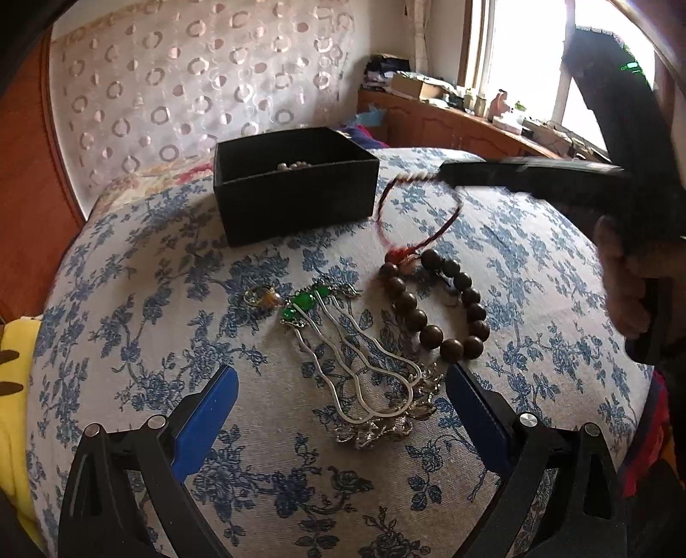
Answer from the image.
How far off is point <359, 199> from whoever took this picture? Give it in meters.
Maybe 0.211 m.
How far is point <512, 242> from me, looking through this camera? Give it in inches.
Somewhere near 8.9 in.
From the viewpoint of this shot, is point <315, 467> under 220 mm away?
yes
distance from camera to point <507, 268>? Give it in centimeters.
Looks like 20.0 cm.
